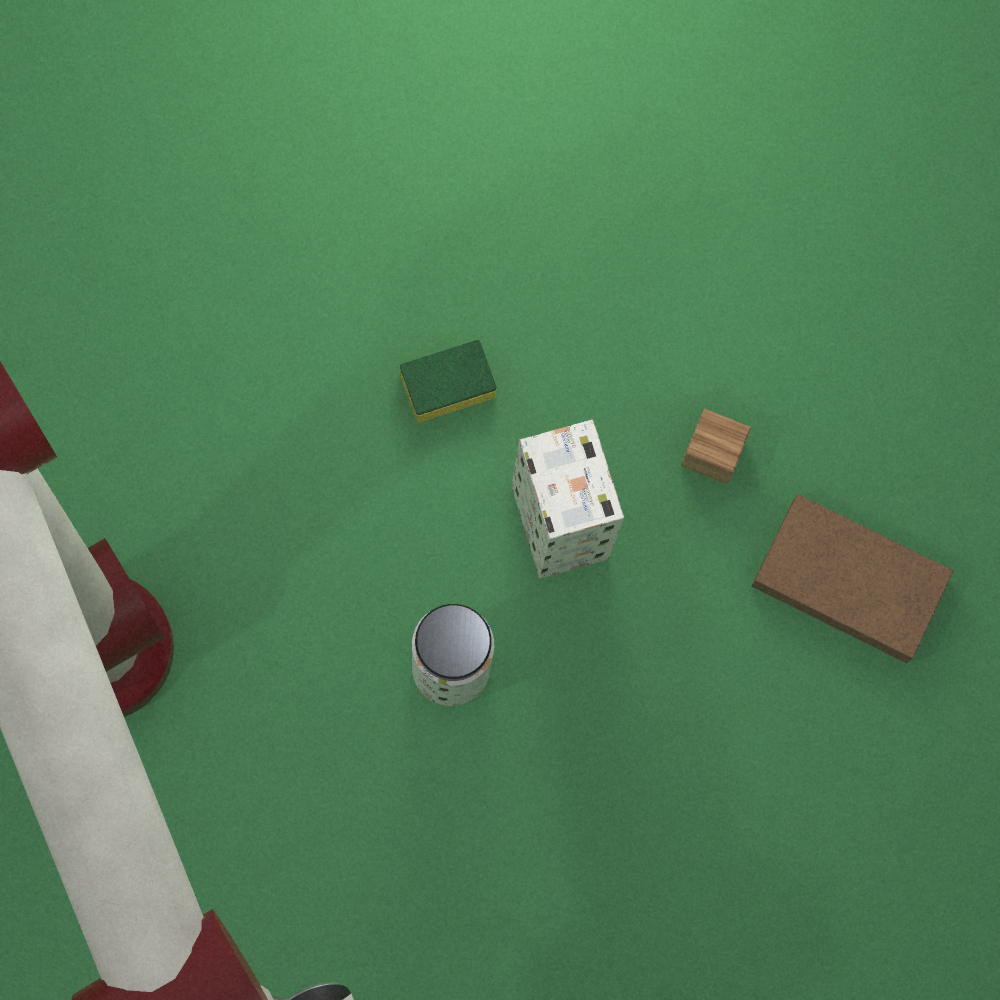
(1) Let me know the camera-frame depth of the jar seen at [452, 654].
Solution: 2.09 metres
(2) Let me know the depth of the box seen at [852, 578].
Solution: 2.24 metres
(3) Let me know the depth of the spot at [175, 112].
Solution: 2.37 metres
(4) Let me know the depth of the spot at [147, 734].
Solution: 2.21 metres
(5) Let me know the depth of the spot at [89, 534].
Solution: 2.26 metres
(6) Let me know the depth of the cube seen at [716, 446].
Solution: 2.25 metres
